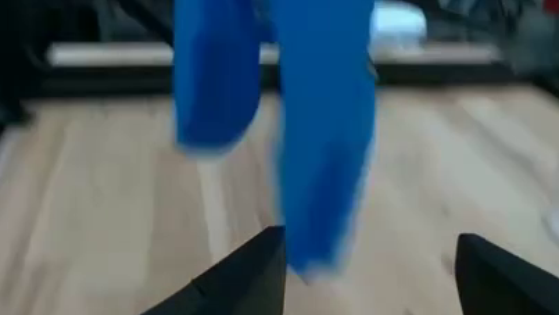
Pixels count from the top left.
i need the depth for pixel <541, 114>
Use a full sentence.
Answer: Relative to the camera, pixel <541, 114> sits at a depth of 59.7 cm.
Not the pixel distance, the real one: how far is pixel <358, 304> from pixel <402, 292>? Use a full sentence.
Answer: Going straight from pixel <358, 304> to pixel <402, 292> covers 3.7 cm.
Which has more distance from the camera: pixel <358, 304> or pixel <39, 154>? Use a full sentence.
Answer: Of pixel <39, 154> and pixel <358, 304>, the more remote from the camera is pixel <39, 154>.
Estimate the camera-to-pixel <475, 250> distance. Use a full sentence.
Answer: The camera is separated from pixel <475, 250> by 8.9 cm.
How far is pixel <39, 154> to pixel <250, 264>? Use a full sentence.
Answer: The 3D distance between pixel <39, 154> and pixel <250, 264> comes to 43.9 cm.
